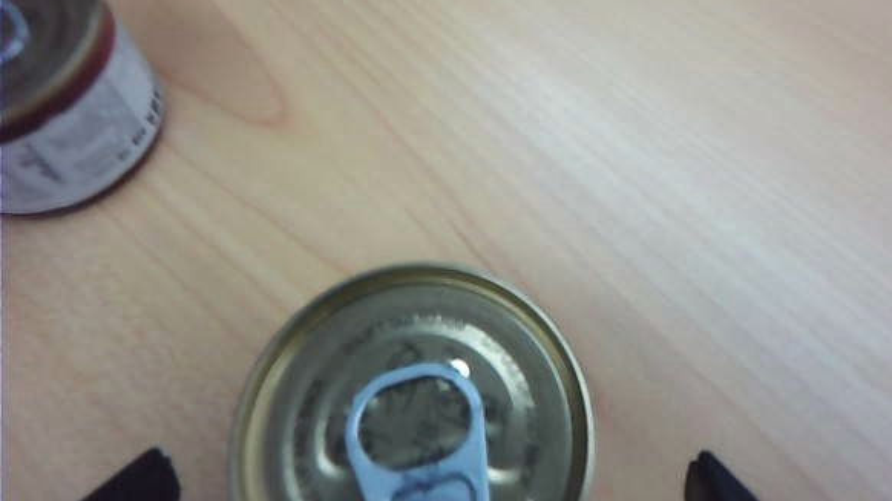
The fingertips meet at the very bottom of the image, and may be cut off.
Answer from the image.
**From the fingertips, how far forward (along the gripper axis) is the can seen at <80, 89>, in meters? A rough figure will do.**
roughly 0.08 meters

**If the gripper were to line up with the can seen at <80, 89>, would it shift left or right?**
left

